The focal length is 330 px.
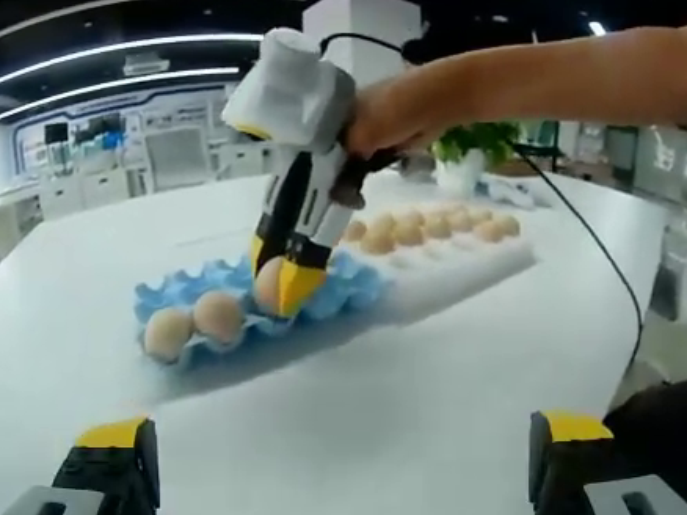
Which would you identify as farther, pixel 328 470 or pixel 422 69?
pixel 422 69

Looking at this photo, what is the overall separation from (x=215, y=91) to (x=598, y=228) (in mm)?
6980

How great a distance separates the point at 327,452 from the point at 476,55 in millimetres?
283

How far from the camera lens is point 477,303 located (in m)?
0.34

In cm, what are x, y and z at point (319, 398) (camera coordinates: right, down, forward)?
(-1.7, 10.1, 22.3)

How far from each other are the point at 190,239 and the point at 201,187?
53.3 cm

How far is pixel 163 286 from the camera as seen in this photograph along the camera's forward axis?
1.057 ft

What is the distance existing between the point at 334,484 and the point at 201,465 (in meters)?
0.08

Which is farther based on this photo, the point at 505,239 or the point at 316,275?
the point at 505,239

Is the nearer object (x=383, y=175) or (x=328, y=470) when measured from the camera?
(x=328, y=470)

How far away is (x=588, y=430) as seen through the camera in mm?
75

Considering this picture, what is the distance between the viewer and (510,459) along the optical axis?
16.2 cm

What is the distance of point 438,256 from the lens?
384mm

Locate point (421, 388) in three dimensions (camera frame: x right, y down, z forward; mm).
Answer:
(58, 97, 229)

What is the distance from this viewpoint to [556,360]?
24.4 centimetres

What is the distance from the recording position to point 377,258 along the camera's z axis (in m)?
0.37

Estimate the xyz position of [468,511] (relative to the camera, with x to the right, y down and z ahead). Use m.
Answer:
(0.070, 0.139, 0.134)

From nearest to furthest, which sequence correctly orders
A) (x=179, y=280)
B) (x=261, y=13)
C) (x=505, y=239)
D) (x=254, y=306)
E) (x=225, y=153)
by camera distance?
(x=254, y=306) → (x=179, y=280) → (x=505, y=239) → (x=225, y=153) → (x=261, y=13)

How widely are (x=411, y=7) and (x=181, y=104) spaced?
487.7 cm

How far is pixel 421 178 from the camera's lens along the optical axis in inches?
41.20

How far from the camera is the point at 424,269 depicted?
0.35 metres

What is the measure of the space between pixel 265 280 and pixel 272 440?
0.411 feet

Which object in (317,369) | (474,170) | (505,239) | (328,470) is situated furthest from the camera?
(474,170)
